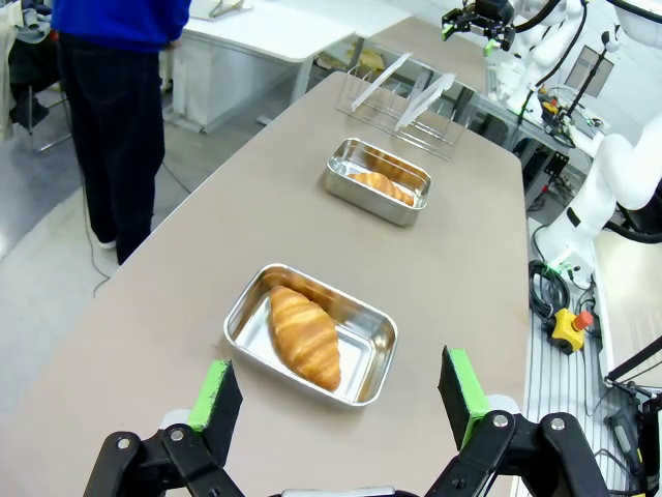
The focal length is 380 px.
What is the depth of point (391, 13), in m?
2.243
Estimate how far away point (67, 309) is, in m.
1.230
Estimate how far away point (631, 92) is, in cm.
222.4
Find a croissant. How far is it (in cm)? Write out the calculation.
Location: (304, 330)
Endpoints: (276, 345), (335, 330)
Size in the image = sqrt((335 - 276)^2 + (345 - 330)^2) = 61 px
Actual size: about 7.2 cm
Distance = focal length * actual size / size in the image = 380 * 7.2 / 61 = 44.9 cm
